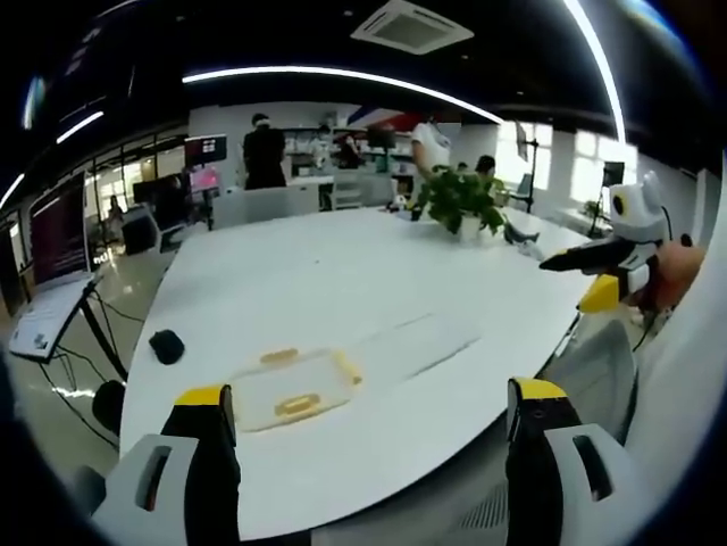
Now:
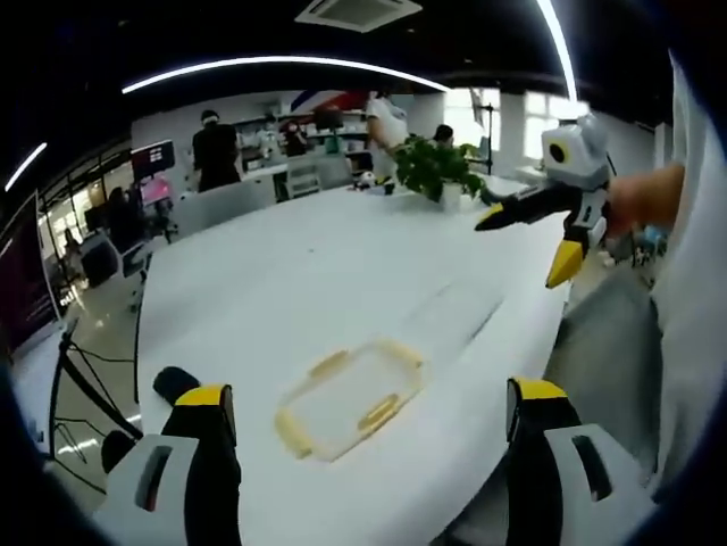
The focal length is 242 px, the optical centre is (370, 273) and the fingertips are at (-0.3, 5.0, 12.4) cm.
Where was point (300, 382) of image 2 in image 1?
[251, 365]
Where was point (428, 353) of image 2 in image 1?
[371, 373]
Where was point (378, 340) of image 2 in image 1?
[332, 350]
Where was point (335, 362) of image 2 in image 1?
[285, 357]
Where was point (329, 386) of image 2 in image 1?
[273, 375]
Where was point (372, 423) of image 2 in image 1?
[290, 413]
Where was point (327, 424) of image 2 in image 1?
[258, 403]
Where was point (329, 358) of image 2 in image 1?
[280, 352]
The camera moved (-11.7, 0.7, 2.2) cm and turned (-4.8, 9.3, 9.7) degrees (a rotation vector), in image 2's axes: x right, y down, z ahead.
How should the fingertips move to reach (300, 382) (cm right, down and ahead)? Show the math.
Same point in image 1: (251, 365)
Lens distortion: too large to triangulate
Depth by eye ≈ 29.7 cm
Right of the camera ≈ -9.5 cm
Down from the camera ≈ 14.9 cm
From the fingertips = (right, down, depth) - fingertips = (-9.5, 14.9, 29.7) - (-0.3, 5.0, 12.4) = (-9.2, 9.9, 17.3) cm
Between the fingers? no
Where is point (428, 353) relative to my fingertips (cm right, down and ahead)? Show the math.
Same point in image 1: (371, 373)
Lens distortion: small
With the camera's turn undone = (371, 373) rotated by (4.8, -9.3, -9.7) degrees = (347, 352)
Shift in x = 347 - 428 = -81 px
Pixels from centre = 347 - 370 = -23 px
Depth = (focal length × move right - pixels from centre × move ahead) / shift = (242 × (-11.7) - (-23) × 2.2) / (-81) = (-2831.4 - (-50.6)) / (-81) = -2780.8 / (-81) = 34.3 cm
Right of the camera ≈ 8.9 cm
Down from the camera ≈ 11.9 cm
From the fingertips = (right, down, depth) - fingertips = (8.9, 11.9, 34.3) - (-0.3, 5.0, 12.4) = (9.2, 6.9, 21.9) cm
Between the fingers? no
